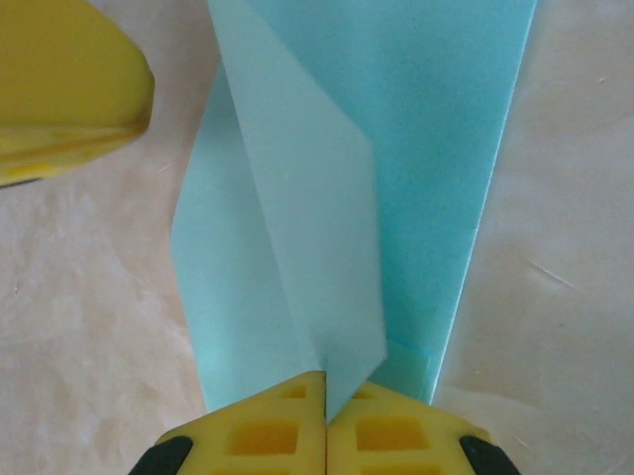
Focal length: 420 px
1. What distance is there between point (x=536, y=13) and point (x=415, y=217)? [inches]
Just about 1.9 in.
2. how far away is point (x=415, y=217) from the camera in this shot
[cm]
9.2 cm or so.
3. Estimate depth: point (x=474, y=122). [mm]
I'd say 87 mm.
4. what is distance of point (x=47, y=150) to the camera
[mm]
Maybe 73 mm.
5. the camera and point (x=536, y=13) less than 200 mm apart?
Yes
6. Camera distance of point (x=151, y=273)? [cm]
That's 14.5 cm.
